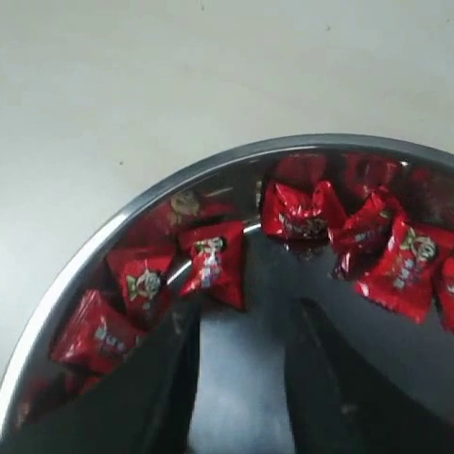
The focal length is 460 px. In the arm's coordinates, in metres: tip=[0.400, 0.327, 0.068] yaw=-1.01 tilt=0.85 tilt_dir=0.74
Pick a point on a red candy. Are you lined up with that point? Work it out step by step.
Red candy: pixel (398, 284)
Where the gripper would land if lowered straight down: (278, 374)
Gap right in the image ≈ 0.050 m
Gap up in the image ≈ 0.033 m
Image right, in the arm's axes = (cos(yaw), sin(yaw)) = (cos(-1.01), sin(-1.01)) = (0.532, -0.847)
Image up, in the arm's axes = (-sin(yaw), cos(yaw)) = (0.847, 0.532)
Move = gap right × image right + gap up × image up = 0.050 × (0.532, -0.847) + 0.033 × (0.847, 0.532) = (0.055, -0.025) m
New position = tip + move = (0.400, 0.327) + (0.055, -0.025) = (0.455, 0.302) m
Distance to move = √(0.055² + (-0.025)²) = 0.060 m
Lined up (within 0.02 m)? 0.060 ≥ 0.02, so no
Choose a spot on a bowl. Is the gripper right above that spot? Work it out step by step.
Bowl: pixel (449, 193)
Where the gripper would land if lowered straight down: (278, 374)
Gap right in the image ≈ 0.073 m
Gap up in the image ≈ 0.067 m
Image right, in the arm's axes = (cos(yaw), sin(yaw)) = (cos(-1.01), sin(-1.01)) = (0.532, -0.847)
Image up, in the arm's axes = (-sin(yaw), cos(yaw)) = (0.847, 0.532)
Move = gap right × image right + gap up × image up = 0.073 × (0.532, -0.847) + 0.067 × (0.847, 0.532) = (0.096, -0.026) m
New position = tip + move = (0.400, 0.327) + (0.096, -0.026) = (0.496, 0.301) m
Distance to move = √(0.096² + (-0.026)²) = 0.099 m
Lined up (within 0.02 m)? 0.099 ≥ 0.02, so no
